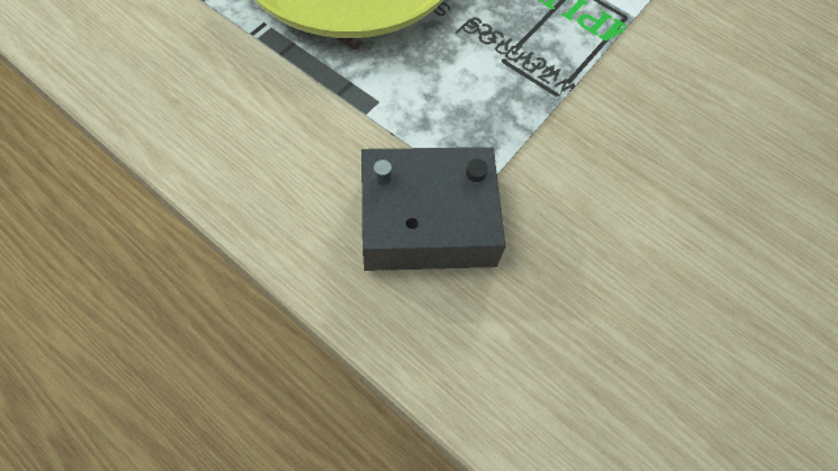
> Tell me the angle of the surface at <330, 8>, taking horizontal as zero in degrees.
0
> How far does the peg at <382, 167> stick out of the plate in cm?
1.1
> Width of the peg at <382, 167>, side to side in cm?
1.0
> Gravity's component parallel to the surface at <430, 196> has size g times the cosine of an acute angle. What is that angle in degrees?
90
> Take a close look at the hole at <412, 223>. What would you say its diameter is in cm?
0.7
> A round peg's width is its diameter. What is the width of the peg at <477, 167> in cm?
1.2
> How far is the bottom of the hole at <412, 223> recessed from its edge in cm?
1.1
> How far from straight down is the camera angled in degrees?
26
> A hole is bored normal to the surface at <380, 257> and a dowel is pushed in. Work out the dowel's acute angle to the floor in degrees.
0
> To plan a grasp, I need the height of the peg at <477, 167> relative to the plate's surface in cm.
0.6
